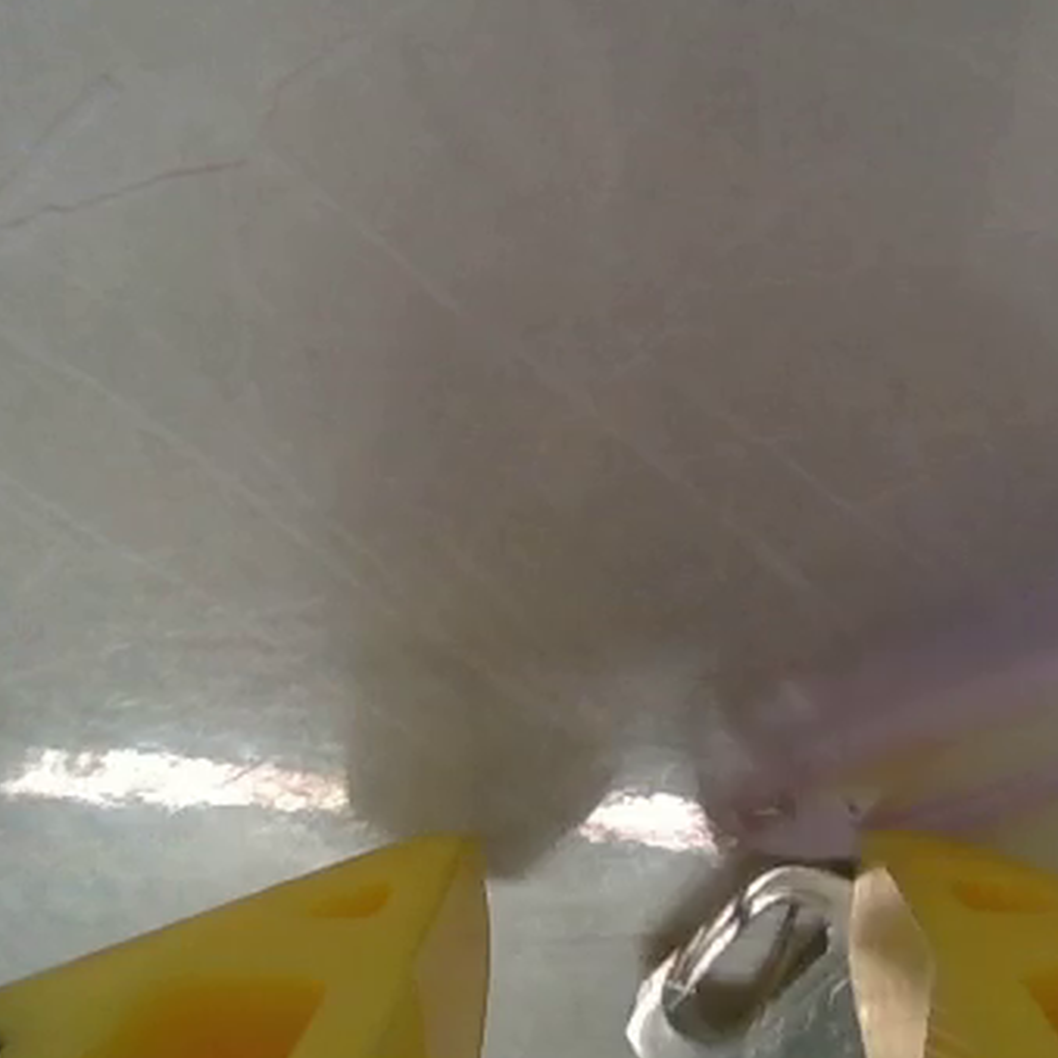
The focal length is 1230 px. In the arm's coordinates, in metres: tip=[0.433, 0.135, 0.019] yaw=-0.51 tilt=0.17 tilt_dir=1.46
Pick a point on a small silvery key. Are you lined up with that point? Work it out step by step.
Small silvery key: pixel (753, 987)
Spot straight below the gripper: (669, 870)
Offset right in the image: about 0.007 m
Offset up in the image: about -0.012 m
Image right, in the arm's axes = (cos(yaw), sin(yaw)) = (cos(-0.51), sin(-0.51)) = (0.873, -0.488)
Image up, in the arm's axes = (-sin(yaw), cos(yaw)) = (0.488, 0.873)
Move = offset right * image right + offset up * image up = 0.007 * (0.873, -0.488) + (-0.012) * (0.488, 0.873) = (0.000, -0.014) m
New position = tip + move = (0.433, 0.135) + (0.000, -0.014) = (0.433, 0.121) m
Length of the move = sqrt(0.000^2 + (-0.014)^2) = 0.014 m
Lined up (within 0.02 m)? 0.014 < 0.02, so yes
